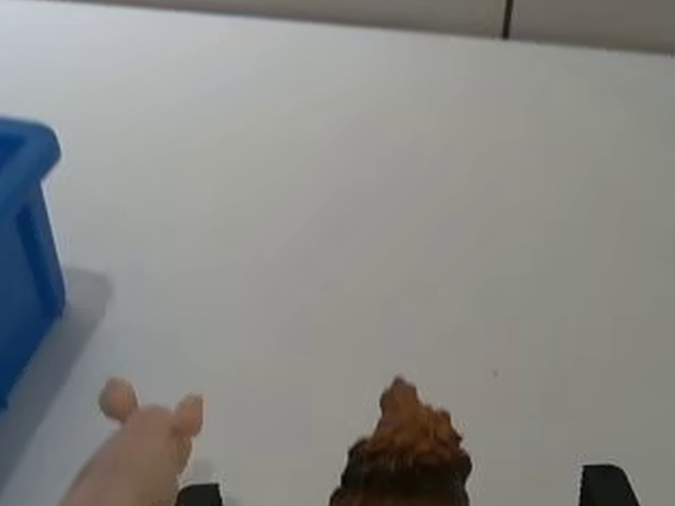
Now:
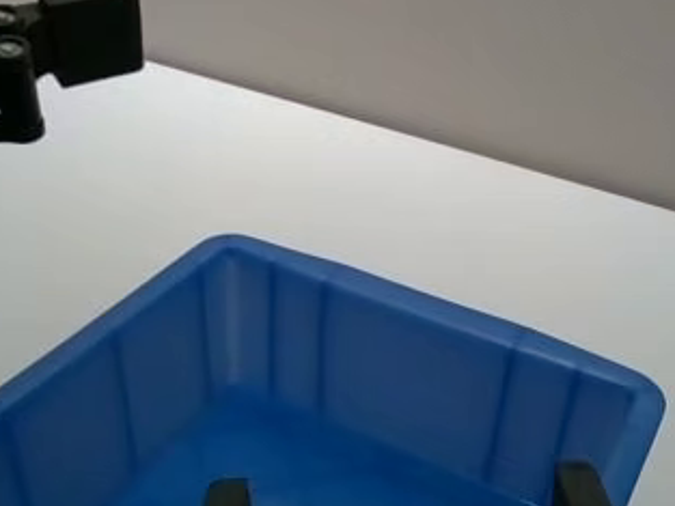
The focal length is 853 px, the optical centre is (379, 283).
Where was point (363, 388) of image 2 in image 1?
out of view
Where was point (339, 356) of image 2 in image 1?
out of view
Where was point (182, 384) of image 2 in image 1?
out of view
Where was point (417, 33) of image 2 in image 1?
out of view
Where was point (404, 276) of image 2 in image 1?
out of view
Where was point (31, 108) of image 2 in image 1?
out of view
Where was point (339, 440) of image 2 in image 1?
out of view
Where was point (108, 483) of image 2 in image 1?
out of view
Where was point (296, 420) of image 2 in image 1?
out of view
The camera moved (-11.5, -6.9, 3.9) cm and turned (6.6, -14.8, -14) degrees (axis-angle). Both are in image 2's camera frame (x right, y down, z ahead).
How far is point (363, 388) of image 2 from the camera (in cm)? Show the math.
Match in image 1: out of view, so can't triangulate
Depth by eye ≈ 33.5 cm
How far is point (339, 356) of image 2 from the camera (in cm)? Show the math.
Match in image 1: out of view, so can't triangulate
Depth by eye ≈ 33.3 cm
